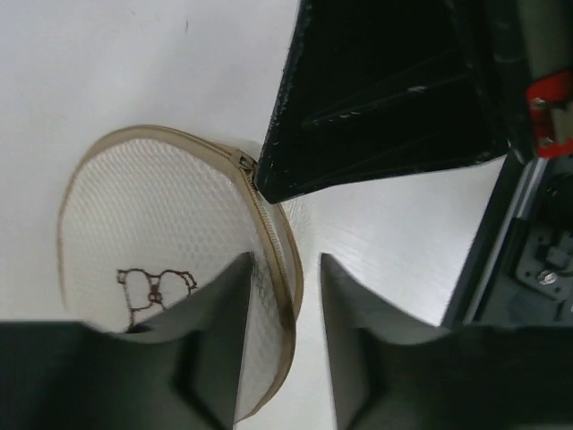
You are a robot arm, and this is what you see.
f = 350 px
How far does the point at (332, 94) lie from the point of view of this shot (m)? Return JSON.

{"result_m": 0.102}

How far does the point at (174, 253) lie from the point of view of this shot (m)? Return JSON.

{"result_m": 0.170}

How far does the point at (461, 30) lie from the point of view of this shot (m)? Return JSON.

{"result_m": 0.077}

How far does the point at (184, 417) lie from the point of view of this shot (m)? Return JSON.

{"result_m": 0.067}

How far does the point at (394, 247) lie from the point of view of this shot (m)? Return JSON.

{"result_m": 0.347}

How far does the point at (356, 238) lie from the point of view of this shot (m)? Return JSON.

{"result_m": 0.339}

